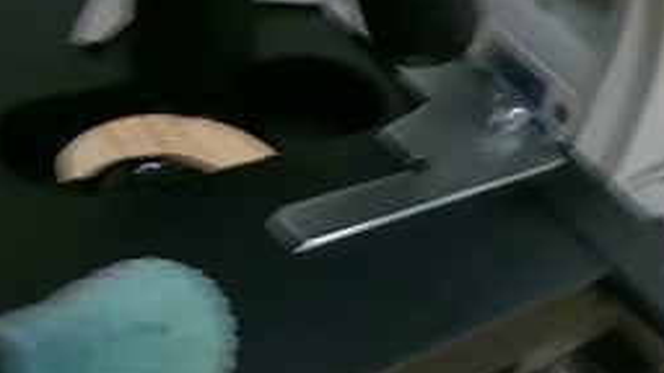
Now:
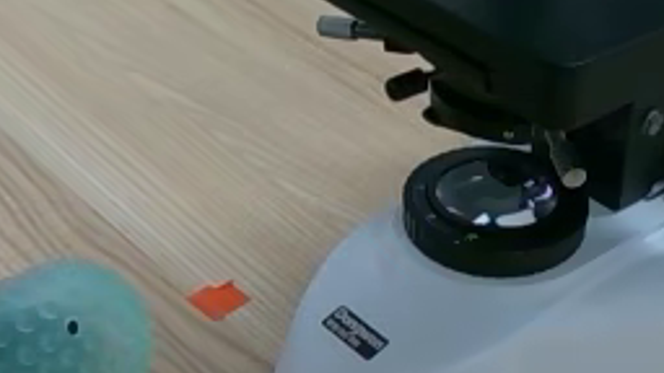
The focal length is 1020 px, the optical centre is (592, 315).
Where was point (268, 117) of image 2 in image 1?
out of view
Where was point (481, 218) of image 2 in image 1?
out of view
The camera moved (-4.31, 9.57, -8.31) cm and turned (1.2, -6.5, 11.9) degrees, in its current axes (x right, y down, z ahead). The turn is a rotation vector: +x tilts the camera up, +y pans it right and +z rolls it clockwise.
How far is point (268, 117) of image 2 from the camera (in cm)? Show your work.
Same point in image 1: out of view, so can't triangulate
Depth ≈ 53.1 cm
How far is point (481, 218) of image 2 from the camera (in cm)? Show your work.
Same point in image 1: out of view, so can't triangulate
Depth ≈ 33.9 cm
